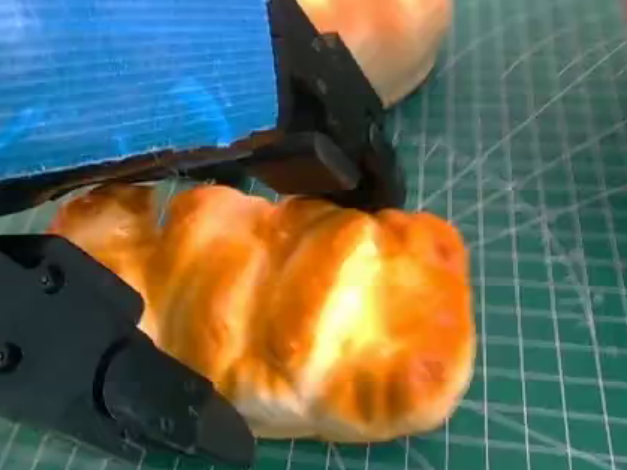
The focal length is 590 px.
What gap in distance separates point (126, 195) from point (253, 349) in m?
0.055

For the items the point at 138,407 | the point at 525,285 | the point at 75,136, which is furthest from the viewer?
the point at 525,285

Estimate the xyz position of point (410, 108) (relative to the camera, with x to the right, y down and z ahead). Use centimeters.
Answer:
(3.6, -4.7, 22.1)

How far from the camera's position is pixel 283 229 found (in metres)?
0.139

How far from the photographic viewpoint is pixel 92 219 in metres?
0.145

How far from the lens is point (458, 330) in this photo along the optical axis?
0.127 metres

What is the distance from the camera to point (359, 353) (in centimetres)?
12.3

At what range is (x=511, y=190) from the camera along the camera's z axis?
19.3 cm

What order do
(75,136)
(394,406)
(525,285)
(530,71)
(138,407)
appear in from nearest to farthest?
(75,136) < (138,407) < (394,406) < (525,285) < (530,71)

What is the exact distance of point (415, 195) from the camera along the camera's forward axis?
0.195 metres

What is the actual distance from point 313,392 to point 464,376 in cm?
3.2

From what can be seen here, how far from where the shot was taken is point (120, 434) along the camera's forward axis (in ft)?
0.286

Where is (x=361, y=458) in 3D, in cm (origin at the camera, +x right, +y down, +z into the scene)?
(1.2, 5.5, 14.4)

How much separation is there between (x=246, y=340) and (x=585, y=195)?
12.4cm

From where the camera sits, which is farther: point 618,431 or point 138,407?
point 618,431

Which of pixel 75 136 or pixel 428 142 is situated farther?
pixel 428 142

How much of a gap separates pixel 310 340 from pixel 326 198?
0.039 m

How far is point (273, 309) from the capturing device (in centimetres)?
12.8

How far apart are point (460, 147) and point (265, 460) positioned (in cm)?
12.4

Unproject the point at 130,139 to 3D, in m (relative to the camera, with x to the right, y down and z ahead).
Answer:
(-0.022, -0.011, 0.069)

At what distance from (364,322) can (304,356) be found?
15mm

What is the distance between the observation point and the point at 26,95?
0.059 m

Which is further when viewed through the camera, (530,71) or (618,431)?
(530,71)
